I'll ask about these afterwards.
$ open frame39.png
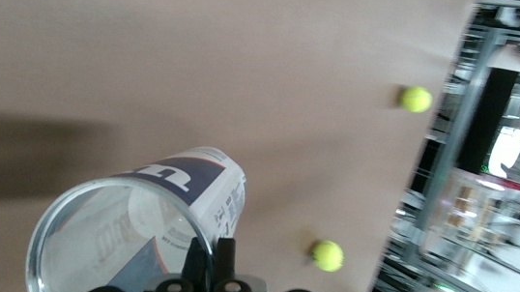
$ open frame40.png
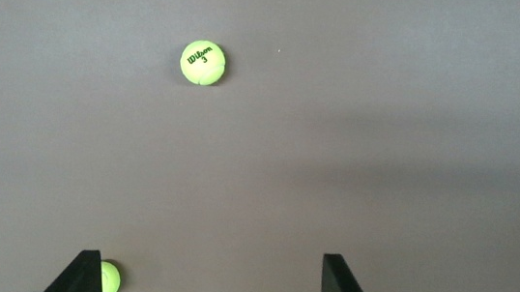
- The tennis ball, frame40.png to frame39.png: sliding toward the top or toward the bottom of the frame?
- toward the bottom
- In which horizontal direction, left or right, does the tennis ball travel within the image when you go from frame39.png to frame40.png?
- left
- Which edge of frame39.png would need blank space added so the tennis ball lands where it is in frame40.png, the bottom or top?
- bottom
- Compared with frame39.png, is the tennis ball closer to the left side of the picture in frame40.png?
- yes
